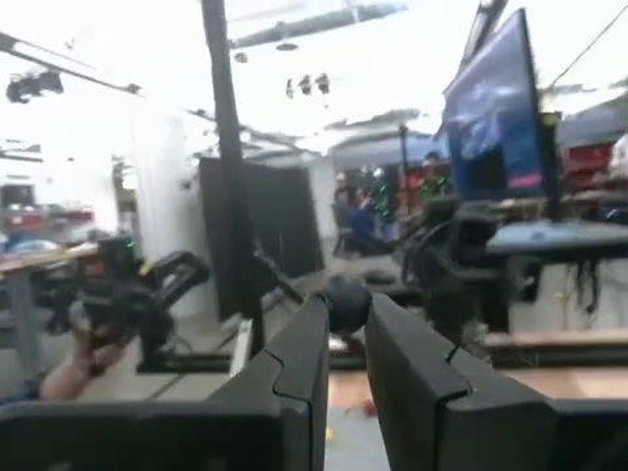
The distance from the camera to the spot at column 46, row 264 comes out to 10.4 feet.
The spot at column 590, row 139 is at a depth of 16.8 feet.
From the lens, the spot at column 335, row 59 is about 14.6 feet away.
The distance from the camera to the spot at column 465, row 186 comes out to 4.6 feet.
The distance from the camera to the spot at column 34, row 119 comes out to 12.6 feet.
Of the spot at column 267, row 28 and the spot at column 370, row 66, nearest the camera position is the spot at column 267, row 28.
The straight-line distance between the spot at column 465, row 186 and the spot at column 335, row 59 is 11.5 feet.
